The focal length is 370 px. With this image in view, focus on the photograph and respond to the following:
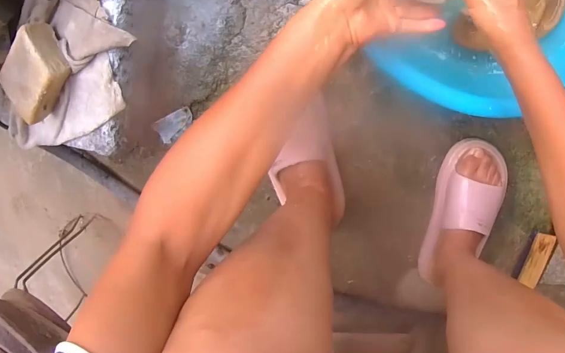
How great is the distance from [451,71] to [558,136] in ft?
0.60

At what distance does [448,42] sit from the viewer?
39.8 cm

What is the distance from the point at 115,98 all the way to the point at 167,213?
233mm

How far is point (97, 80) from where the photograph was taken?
15.55 inches

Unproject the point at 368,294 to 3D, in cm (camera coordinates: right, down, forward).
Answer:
(13.7, 20.2, 59.0)

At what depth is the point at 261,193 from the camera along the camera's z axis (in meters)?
0.58

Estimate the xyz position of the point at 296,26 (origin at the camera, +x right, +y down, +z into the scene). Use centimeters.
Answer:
(0.7, -11.1, 26.0)

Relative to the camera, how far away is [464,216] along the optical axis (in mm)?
463

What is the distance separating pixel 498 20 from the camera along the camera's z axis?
0.23 metres

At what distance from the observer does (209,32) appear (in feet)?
1.59

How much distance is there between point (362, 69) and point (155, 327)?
431mm

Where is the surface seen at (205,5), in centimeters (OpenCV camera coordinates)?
(-11.8, -23.0, 46.7)

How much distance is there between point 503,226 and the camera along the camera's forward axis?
55.0 centimetres

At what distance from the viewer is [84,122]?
42.0 cm

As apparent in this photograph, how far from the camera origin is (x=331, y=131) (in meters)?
0.53
